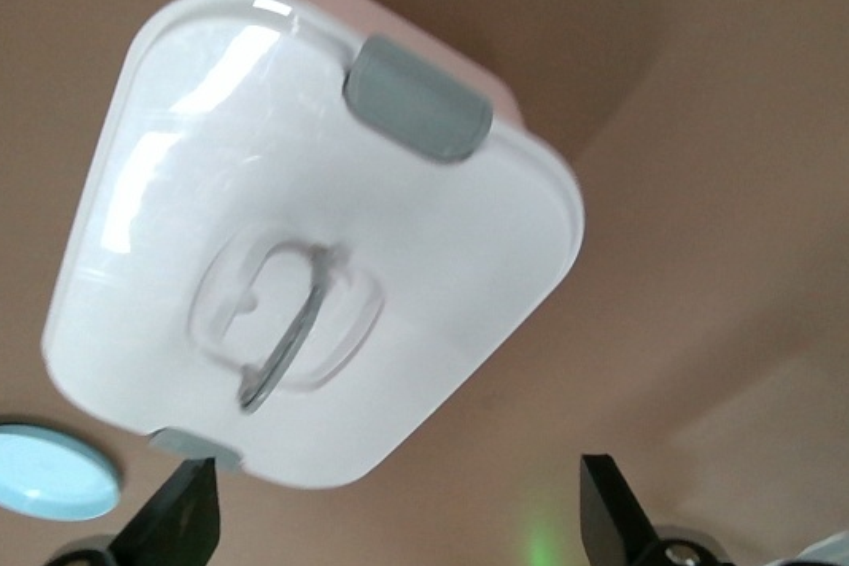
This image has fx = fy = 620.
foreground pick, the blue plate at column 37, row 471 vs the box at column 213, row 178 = box
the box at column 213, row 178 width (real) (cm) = 23.7
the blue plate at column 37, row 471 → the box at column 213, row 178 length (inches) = 26.1
